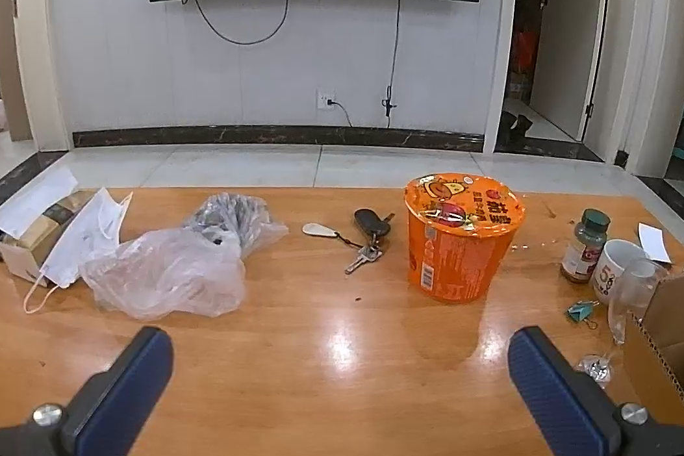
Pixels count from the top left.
In the camera's frame, with x forward, y left, z up, what is the (x, y, z) position of the orange noodle cup in mm?
382, -120, -20
pos of the teal clip relative to cam, x forward, y left, z up, in mm
405, -287, -118
Estimate where the face mask is relative to the camera in 3D, returning x, y, z in mm with axes x forward, y left, z up.
467, 356, -40
What are the camera-frame x, y, z coordinates of the small jar, in mm? The axes are x forward, y left, z up.
440, -312, -43
